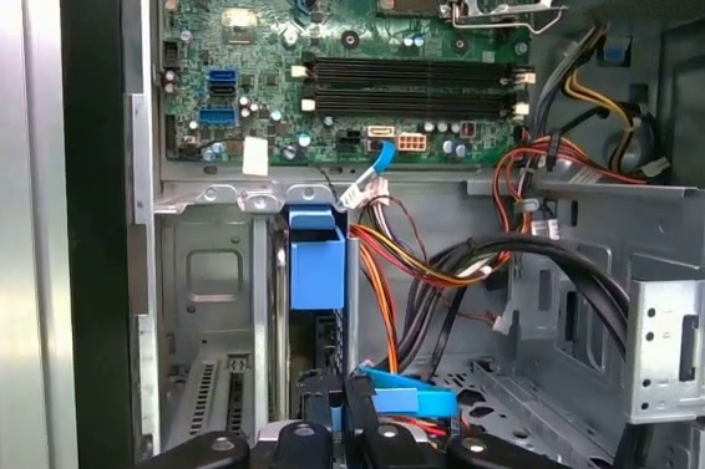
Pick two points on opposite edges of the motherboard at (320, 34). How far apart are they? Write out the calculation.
Actual size ≈ 25.0 cm
Edge pixels: (161, 32), (530, 38)
Size in pixels = √((530 − 161)² + (38 − 32)²) = 369 px
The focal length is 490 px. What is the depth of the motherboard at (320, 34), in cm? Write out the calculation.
Distance = focal length × actual size ÷ size in pixels = 490 × 25.0 ÷ 369 = 33.2 cm
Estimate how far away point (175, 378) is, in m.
0.32
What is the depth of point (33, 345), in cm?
33.7
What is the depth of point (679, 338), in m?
0.21
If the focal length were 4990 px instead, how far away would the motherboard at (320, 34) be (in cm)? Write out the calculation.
Distance = focal length × actual size ÷ size in pixels = 4990 × 25.0 ÷ 369 = 338.1 cm
